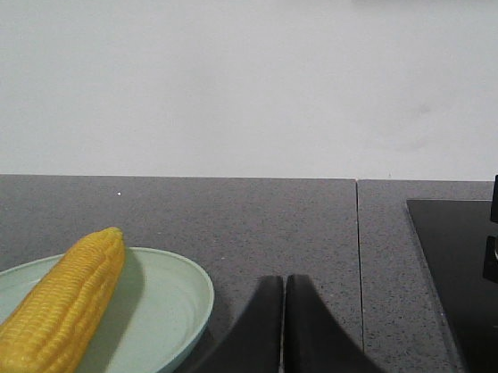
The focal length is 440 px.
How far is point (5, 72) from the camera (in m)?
0.664
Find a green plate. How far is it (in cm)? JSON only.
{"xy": [155, 319], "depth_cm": 31.9}
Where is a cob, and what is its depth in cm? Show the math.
Position in the image: (46, 334)
Edge pixels: (21, 302), (91, 337)
Size in the image = √((91 - 21)² + (337 - 302)²) = 78 px
Physical size ≈ 4.6 cm
Distance = focal length · physical size / size in the image = 440 · 4.6 / 78 = 25.9 cm
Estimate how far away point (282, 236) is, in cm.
46.8
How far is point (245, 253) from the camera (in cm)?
43.2
